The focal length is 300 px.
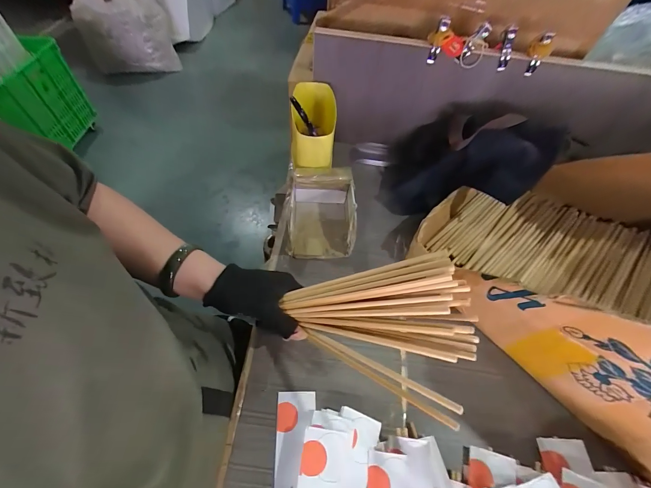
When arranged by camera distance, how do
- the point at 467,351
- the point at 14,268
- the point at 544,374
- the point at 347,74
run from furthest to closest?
1. the point at 347,74
2. the point at 544,374
3. the point at 467,351
4. the point at 14,268

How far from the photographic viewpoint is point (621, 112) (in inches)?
20.40

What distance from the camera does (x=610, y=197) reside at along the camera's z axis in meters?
0.499

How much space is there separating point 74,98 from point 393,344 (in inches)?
63.17

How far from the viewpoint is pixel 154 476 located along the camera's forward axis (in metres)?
0.223

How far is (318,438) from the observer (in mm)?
320

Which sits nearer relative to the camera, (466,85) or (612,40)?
(466,85)

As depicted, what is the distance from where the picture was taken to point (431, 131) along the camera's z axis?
564mm

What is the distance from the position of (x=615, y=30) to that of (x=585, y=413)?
832 millimetres

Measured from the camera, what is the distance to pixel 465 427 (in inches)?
13.91

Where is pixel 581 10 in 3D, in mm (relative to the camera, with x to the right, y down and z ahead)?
(399, -365, 465)

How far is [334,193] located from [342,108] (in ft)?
1.115

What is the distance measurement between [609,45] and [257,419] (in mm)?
1055

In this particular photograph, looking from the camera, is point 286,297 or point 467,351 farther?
point 286,297

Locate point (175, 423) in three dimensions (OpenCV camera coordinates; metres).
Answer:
(-0.125, 0.149, 0.245)

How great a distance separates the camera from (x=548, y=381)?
37.6cm

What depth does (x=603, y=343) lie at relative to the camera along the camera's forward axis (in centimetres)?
30.5

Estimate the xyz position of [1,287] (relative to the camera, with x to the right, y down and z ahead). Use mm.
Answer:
(-182, 24, 165)

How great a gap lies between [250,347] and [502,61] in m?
0.582

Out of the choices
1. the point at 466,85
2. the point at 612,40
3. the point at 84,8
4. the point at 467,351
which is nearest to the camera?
the point at 467,351

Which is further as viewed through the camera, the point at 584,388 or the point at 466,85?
the point at 466,85

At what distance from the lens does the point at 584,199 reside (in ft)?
1.719

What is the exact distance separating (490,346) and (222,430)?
35.3 cm
